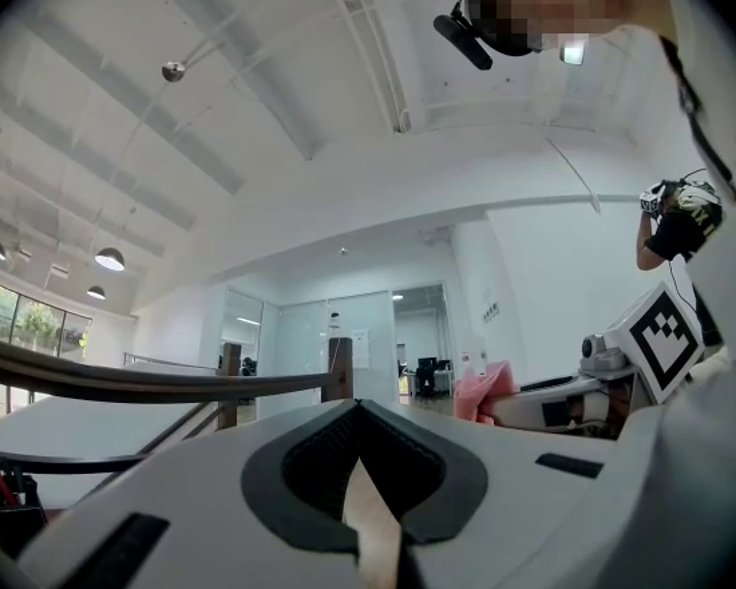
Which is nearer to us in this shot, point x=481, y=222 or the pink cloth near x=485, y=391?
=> the pink cloth near x=485, y=391
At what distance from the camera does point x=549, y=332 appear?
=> 1.07 m
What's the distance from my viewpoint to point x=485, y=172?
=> 1.56 m
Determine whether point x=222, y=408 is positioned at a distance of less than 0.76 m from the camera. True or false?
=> false
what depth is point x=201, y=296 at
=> 2.75 m
